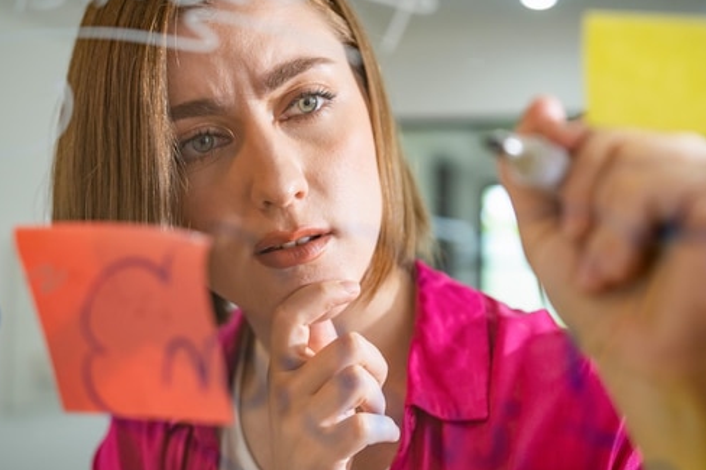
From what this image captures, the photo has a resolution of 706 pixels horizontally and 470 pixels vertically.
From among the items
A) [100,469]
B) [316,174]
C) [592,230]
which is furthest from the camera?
[100,469]

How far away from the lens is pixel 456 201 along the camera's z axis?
0.49 meters

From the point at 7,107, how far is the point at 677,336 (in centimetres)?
41

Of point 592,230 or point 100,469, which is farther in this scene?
point 100,469

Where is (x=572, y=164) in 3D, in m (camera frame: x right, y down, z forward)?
(0.10, -0.03, 0.40)

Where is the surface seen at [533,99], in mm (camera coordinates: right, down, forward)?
(97, -73, 462)

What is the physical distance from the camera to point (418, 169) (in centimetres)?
50

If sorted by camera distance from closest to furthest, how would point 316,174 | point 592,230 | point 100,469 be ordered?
point 592,230 < point 316,174 < point 100,469

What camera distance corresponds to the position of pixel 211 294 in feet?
1.57

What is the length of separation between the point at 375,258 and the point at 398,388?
3.0 inches

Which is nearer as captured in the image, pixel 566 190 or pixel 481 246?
pixel 566 190

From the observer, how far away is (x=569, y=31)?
0.48m

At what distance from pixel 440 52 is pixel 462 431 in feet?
0.70

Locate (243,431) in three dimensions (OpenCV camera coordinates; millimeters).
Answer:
(-65, 117, 513)

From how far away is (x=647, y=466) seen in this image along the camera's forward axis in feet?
1.40

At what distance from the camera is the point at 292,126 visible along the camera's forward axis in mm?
469

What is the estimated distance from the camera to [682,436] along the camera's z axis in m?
0.40

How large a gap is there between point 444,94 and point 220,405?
214mm

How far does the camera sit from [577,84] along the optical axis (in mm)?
465

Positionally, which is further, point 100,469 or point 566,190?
point 100,469

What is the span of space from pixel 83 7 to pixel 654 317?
1.18 ft

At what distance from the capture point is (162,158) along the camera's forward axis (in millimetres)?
477

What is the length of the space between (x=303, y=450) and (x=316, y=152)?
0.17m
